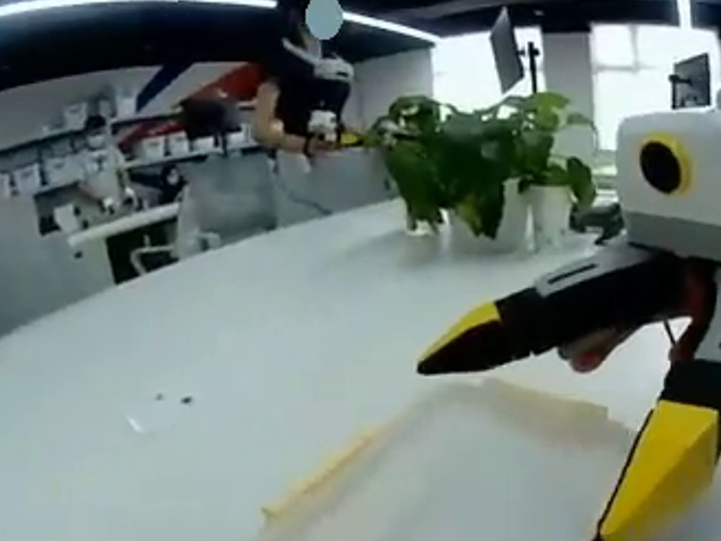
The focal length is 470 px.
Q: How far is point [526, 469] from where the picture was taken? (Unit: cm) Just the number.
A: 24.2
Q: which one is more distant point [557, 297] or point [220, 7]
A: point [220, 7]
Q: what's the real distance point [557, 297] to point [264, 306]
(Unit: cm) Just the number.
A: 44.5
